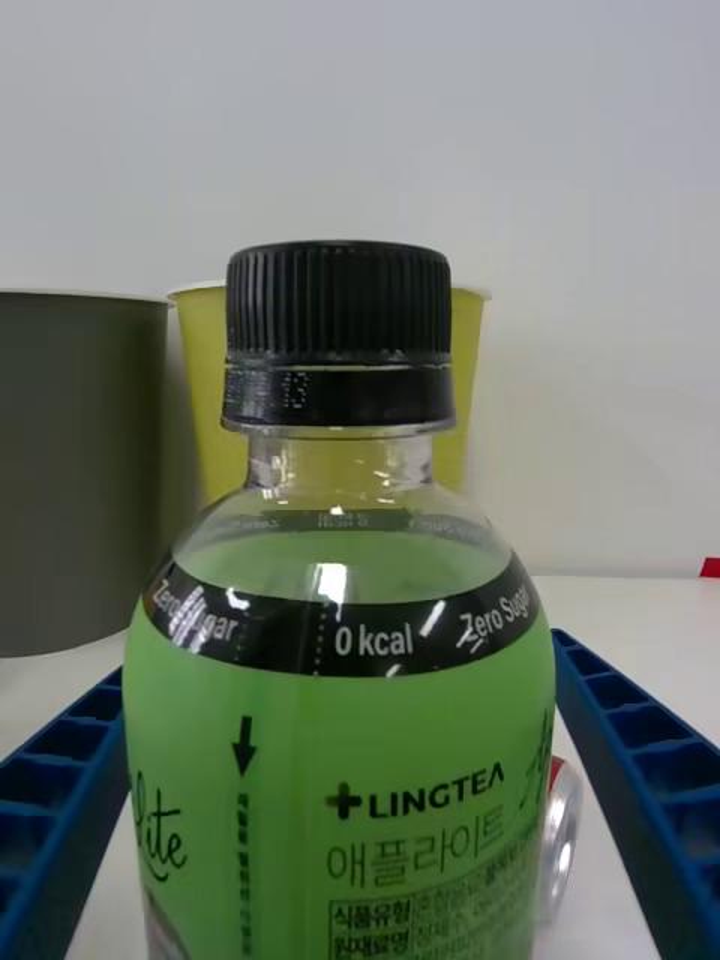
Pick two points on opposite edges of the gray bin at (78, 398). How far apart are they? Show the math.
True size ≈ 22.6 cm
Edges: (83, 294), (83, 642)
Apparent size = 642 - 294 = 348 px
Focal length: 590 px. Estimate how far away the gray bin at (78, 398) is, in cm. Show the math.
Distance from the camera = focal length * true size / apparent size = 590 * 22.6 / 348 = 38.3 cm
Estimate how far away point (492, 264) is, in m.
0.45
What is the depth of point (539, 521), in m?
0.51
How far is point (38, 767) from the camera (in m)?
0.10
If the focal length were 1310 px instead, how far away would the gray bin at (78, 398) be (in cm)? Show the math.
Distance from the camera = focal length * true size / apparent size = 1310 * 22.6 / 348 = 85.1 cm
